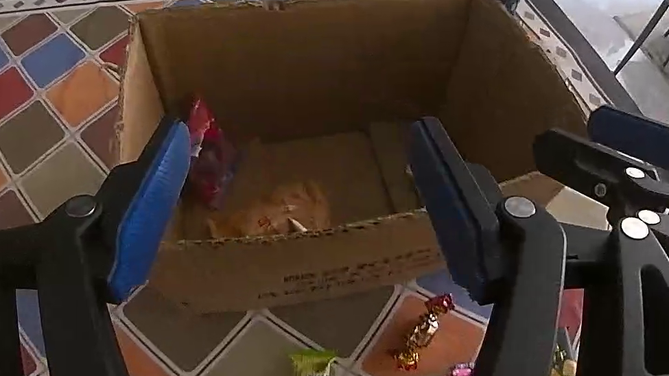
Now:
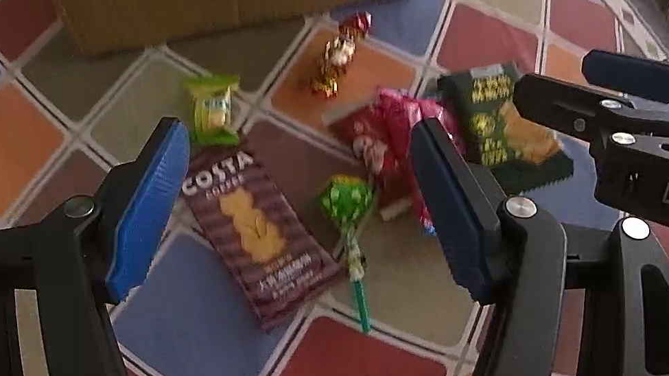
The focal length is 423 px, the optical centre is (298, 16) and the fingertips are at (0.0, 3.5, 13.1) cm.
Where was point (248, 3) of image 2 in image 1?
[349, 291]
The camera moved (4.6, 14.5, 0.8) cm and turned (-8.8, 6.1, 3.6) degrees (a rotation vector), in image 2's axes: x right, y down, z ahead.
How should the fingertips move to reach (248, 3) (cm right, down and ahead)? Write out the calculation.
In image 1: (349, 291)
Lens distortion: too large to triangulate
Estimated depth ~ 24.7 cm
Right of the camera = (x - centre x) * depth / focal length = (248 - 298) * 24.7 / 423 = -2.9 cm
Down from the camera = (y - centre y) * depth / focal length = (3 - 16) * 24.7 / 423 = -0.8 cm
From the fingertips = (right, down, depth) - fingertips = (-2.9, -0.8, 24.7) - (0.0, 3.5, 13.1) = (-2.9, -4.3, 11.6) cm
Between the fingers? no
